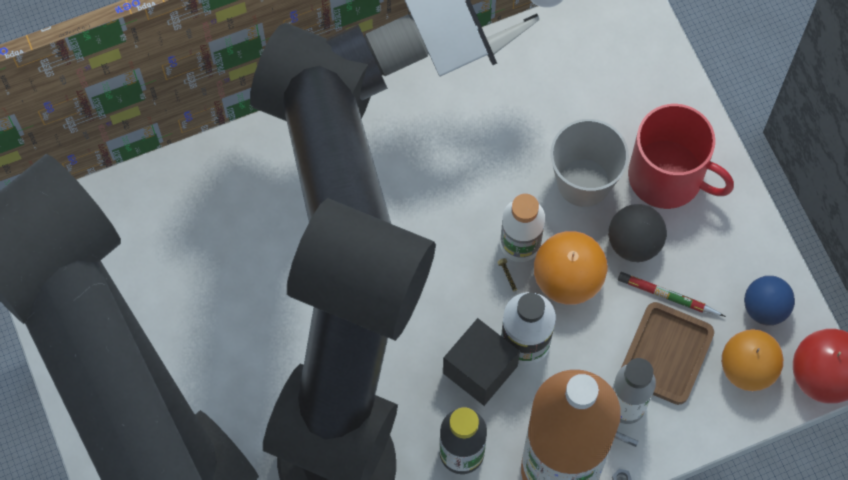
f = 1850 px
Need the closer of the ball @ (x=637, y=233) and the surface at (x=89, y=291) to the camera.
The surface at (x=89, y=291).

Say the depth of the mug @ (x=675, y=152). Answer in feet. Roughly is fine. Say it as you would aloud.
Seven feet.

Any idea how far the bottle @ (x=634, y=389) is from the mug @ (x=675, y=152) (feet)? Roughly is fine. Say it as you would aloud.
One foot.

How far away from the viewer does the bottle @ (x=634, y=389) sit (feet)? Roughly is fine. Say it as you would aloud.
Six feet.

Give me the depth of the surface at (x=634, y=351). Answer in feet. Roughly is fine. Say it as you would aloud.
Seven feet.

